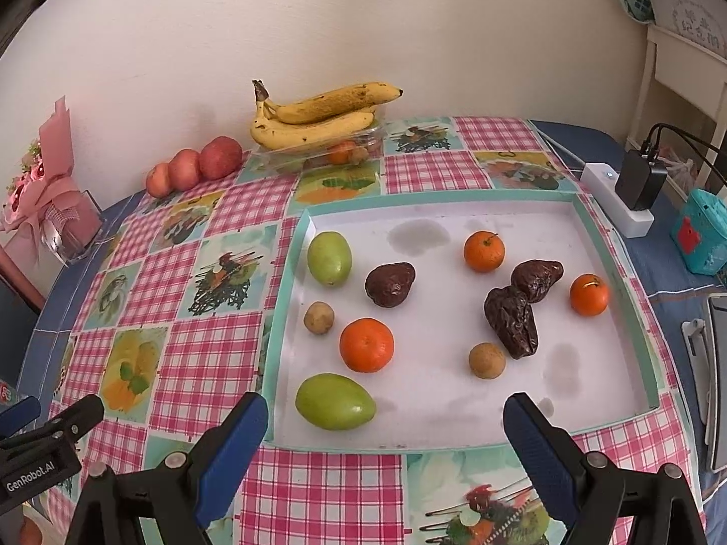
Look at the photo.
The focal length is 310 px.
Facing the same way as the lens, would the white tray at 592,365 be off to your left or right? Right.
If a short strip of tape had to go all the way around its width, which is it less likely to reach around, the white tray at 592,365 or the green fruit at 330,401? The white tray.
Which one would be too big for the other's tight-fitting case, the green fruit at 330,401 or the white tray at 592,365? The white tray.
